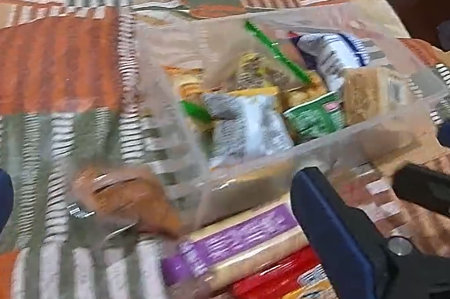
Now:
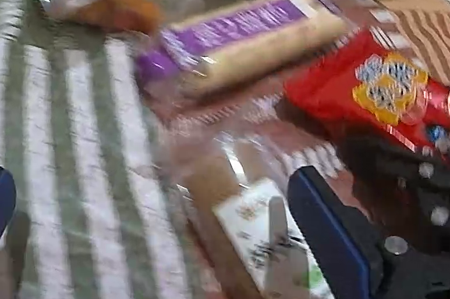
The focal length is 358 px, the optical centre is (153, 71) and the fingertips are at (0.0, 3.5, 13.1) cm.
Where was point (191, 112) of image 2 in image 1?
out of view
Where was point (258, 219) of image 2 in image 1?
out of view
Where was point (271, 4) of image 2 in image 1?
[271, 211]
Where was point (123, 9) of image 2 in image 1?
[151, 223]
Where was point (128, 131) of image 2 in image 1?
out of view
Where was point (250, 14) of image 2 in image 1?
[252, 223]
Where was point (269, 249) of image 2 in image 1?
out of view
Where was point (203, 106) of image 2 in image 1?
[212, 296]
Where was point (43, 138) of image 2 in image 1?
out of view
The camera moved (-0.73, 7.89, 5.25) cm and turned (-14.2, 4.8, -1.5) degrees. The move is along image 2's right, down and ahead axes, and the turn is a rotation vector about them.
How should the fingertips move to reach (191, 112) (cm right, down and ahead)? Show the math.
In image 1: out of view, so can't triangulate
Depth ≈ 18.2 cm
Right of the camera = (x - centre x) · depth / focal length = (191 - 153) · 18.2 / 358 = 1.9 cm
Down from the camera = (y - centre y) · depth / focal length = (112 - 71) · 18.2 / 358 = 2.1 cm
From the fingertips = (right, down, depth) - fingertips = (1.9, 2.1, 18.2) - (0.0, 3.5, 13.1) = (1.9, -1.4, 5.1) cm
Between the fingers? no
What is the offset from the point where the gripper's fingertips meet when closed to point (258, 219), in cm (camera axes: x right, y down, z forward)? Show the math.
In image 1: out of view, so can't triangulate
Depth ≈ 12.2 cm
Right of the camera ≈ 3.9 cm
Down from the camera ≈ 5.6 cm
From the fingertips = (right, down, depth) - fingertips = (3.9, 5.6, 12.2) - (0.0, 3.5, 13.1) = (3.9, 2.1, -0.9) cm
Between the fingers? maybe
